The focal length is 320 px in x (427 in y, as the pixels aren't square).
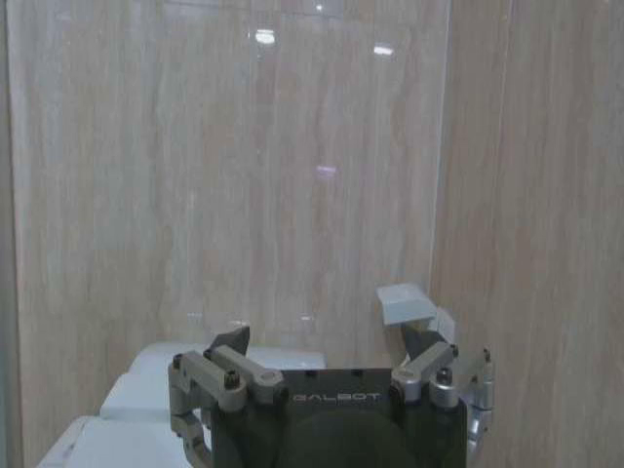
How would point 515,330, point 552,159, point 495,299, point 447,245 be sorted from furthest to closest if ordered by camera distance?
1. point 447,245
2. point 495,299
3. point 515,330
4. point 552,159

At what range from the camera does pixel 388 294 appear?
700mm

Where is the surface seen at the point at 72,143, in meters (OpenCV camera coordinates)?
(-0.590, -0.177, 0.760)

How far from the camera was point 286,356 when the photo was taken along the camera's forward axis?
2.300 ft

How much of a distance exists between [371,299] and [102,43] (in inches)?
31.97

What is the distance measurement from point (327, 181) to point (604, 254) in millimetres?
530

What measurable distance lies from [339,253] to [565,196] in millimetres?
468

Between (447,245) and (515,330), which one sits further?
(447,245)

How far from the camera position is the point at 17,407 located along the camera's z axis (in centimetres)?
79.0

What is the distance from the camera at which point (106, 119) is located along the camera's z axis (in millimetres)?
761

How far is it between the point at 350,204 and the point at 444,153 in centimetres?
25.5

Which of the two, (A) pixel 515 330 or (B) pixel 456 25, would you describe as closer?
(A) pixel 515 330

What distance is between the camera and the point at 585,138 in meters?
0.39

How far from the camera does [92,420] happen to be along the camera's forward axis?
496 mm

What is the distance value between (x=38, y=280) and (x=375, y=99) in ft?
2.98

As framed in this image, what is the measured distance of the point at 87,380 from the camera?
793 mm

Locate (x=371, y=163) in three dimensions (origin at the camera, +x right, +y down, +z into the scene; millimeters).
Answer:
(141, -143, 778)

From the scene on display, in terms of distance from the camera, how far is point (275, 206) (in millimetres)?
777

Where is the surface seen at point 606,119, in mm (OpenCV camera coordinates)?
(340, -106, 364)

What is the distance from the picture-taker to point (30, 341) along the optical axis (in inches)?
31.02

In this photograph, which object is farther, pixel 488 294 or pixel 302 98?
pixel 302 98

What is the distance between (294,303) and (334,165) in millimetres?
278

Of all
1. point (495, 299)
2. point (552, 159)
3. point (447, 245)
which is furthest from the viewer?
point (447, 245)
